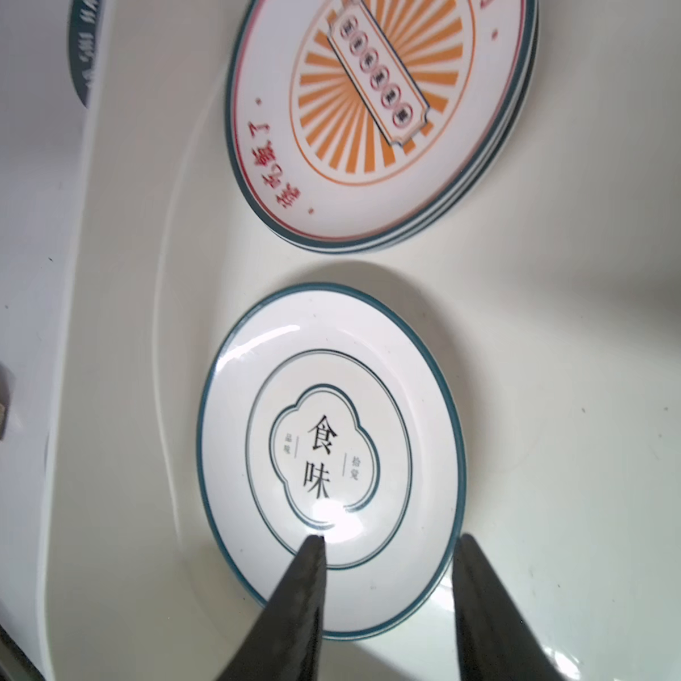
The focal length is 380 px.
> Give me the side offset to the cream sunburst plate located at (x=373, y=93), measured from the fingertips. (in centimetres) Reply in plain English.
Maybe 0.9 cm left.
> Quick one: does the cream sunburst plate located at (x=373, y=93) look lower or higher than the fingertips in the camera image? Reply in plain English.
The cream sunburst plate located at (x=373, y=93) is higher in the camera image.
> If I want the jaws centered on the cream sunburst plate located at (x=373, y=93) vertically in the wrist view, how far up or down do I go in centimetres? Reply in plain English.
About 10.5 cm up.
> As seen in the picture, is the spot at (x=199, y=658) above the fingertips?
No.
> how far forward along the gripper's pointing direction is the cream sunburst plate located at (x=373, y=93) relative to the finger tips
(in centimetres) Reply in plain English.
17.5 cm along the approach axis.
